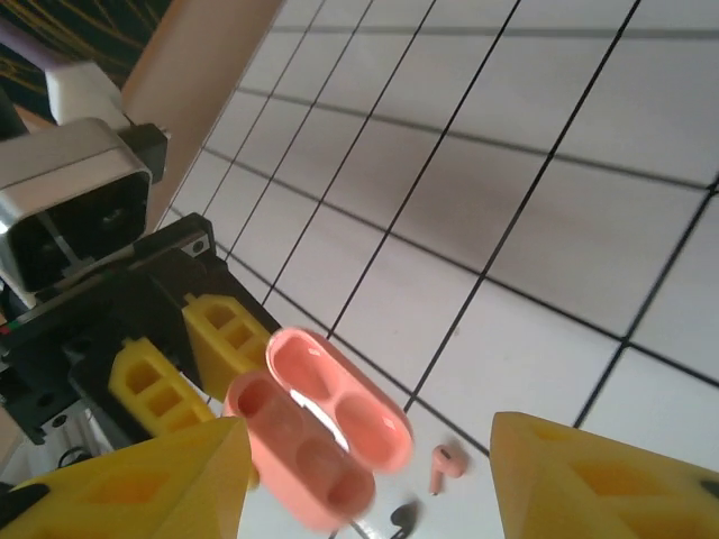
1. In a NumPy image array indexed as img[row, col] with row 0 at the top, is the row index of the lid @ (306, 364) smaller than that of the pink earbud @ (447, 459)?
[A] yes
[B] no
[A] yes
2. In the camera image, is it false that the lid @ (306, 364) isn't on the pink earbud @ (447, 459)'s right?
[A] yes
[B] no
[B] no
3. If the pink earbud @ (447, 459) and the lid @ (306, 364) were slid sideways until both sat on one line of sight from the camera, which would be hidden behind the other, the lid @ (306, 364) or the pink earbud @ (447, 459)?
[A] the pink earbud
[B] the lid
[A] the pink earbud
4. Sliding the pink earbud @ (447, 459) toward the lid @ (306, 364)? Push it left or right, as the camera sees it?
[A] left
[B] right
[A] left
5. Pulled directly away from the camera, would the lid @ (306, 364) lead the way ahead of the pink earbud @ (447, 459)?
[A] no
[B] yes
[A] no
